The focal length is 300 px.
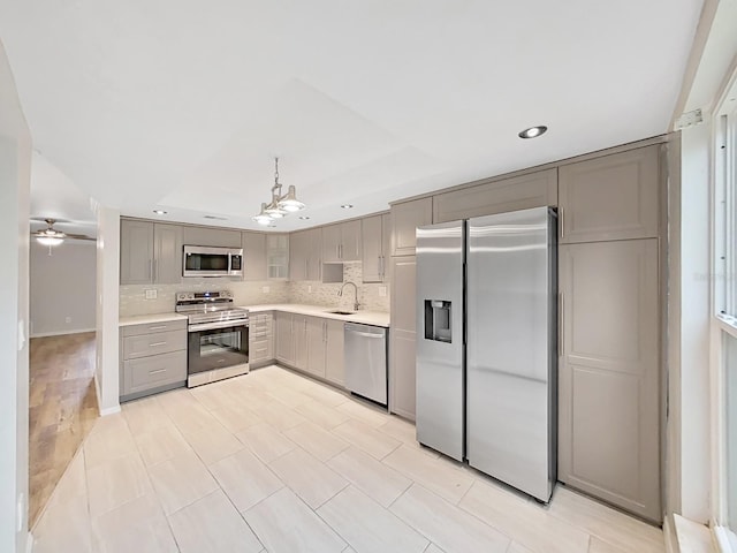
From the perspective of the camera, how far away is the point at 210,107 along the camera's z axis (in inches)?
54.4

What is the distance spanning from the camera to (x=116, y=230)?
3.25m

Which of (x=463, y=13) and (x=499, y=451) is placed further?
(x=499, y=451)

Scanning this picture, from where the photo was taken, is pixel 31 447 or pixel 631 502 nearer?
pixel 631 502

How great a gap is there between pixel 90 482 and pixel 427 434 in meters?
2.51

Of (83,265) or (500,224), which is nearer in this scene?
(500,224)

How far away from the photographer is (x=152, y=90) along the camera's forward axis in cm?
125

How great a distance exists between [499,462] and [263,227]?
428 centimetres

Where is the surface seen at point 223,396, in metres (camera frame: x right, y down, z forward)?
(-1.73, 1.44, 3.57)

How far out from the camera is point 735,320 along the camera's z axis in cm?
120

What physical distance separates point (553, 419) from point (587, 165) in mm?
1728

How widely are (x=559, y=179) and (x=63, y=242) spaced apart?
10.0 metres

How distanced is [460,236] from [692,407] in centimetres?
155

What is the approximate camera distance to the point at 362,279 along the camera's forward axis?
4133mm

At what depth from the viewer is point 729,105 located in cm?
118

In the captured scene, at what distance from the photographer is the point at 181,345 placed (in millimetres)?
3797

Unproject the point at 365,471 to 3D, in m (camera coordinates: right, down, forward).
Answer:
(-0.02, 1.47, 2.25)

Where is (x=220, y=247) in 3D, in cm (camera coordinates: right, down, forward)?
(-226, -45, 455)

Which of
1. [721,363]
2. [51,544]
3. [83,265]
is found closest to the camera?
[721,363]

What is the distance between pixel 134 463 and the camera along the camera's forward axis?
233 cm

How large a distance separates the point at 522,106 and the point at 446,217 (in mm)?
1328

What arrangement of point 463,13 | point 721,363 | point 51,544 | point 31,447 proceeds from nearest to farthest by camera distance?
point 463,13 < point 721,363 < point 51,544 < point 31,447

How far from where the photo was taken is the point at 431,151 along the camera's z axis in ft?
6.28
